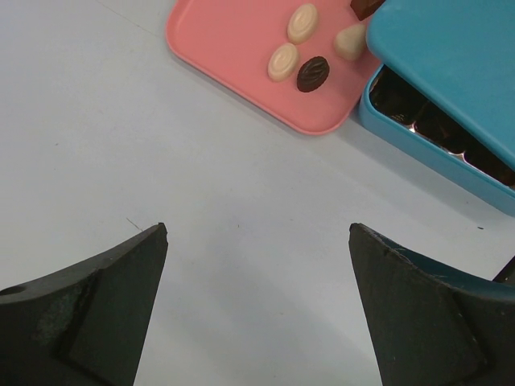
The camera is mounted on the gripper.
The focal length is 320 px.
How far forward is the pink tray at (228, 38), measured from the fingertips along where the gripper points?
The pink tray: 10.1 inches.
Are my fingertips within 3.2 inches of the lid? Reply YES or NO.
NO
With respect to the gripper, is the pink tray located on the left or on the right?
left
